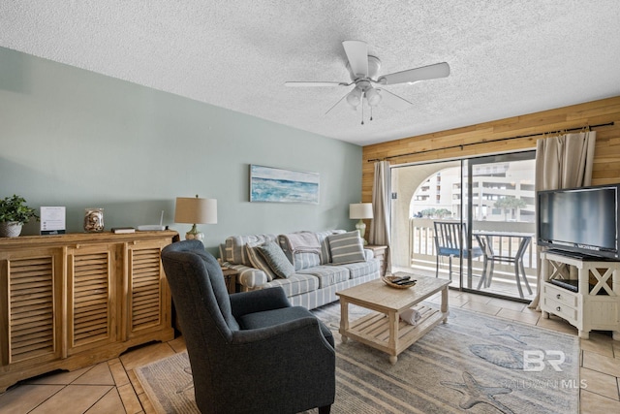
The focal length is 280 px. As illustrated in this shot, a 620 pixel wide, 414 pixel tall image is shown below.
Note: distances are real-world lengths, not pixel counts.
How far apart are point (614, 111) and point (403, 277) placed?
3.00 metres

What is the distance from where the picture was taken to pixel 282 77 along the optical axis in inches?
103

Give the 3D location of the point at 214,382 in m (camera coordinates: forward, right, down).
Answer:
(1.35, -0.46, 0.85)

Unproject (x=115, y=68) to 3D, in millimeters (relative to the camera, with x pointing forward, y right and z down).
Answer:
(2510, -1762, -1257)

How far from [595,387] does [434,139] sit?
11.4ft

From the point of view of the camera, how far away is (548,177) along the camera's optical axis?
3.34 m

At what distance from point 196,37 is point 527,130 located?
4.01m

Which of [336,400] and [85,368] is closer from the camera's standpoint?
[336,400]

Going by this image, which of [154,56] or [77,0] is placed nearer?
[77,0]

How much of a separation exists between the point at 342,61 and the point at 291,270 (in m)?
2.21

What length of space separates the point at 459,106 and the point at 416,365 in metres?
2.89

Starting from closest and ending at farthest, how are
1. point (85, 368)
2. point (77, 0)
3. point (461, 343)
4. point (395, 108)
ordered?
point (77, 0) → point (85, 368) → point (461, 343) → point (395, 108)

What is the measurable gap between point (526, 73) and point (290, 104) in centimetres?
235

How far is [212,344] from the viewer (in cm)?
133

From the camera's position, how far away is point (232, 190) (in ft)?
11.9

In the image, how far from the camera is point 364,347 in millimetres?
2473

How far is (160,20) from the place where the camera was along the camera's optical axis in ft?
6.12

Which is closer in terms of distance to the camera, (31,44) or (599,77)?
(31,44)

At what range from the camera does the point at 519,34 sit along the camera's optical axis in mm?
1970

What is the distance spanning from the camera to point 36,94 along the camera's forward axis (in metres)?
2.33

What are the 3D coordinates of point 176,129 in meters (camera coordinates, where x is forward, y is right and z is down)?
(3.12, -1.50, -0.87)

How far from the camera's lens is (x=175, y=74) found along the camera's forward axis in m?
2.61

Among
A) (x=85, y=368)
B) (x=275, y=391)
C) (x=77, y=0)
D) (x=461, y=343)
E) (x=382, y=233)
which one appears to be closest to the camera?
(x=275, y=391)
